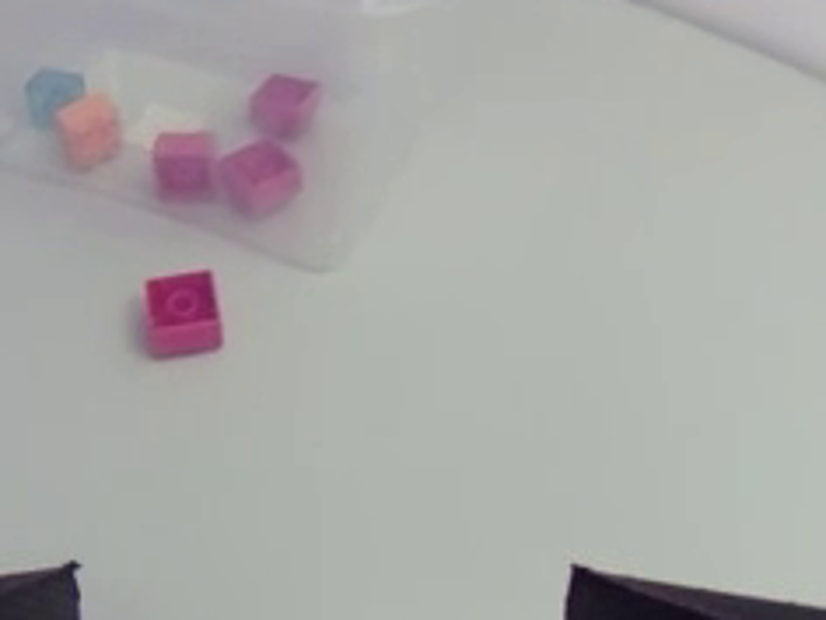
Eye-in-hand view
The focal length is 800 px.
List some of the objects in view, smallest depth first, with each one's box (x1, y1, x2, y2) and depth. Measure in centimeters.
pink block: [248, 74, 322, 140]; 30.8 cm
pink block: [217, 140, 301, 217]; 35.2 cm
pink block: [144, 270, 224, 357]; 35.6 cm
blue block: [24, 70, 88, 130]; 35.8 cm
pink block: [154, 133, 217, 200]; 36.7 cm
pink block: [56, 95, 122, 172]; 37.6 cm

